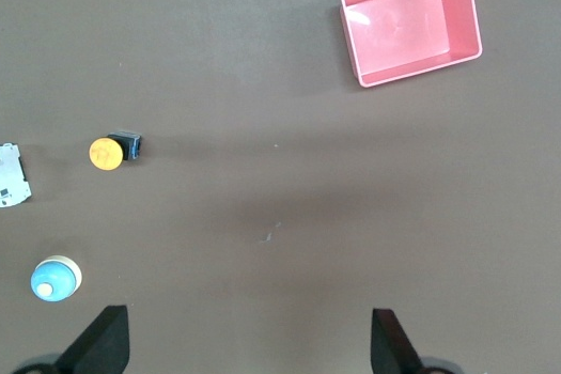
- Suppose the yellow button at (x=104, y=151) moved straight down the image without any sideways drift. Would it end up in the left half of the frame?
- Yes.
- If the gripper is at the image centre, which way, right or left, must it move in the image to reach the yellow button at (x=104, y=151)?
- Left.
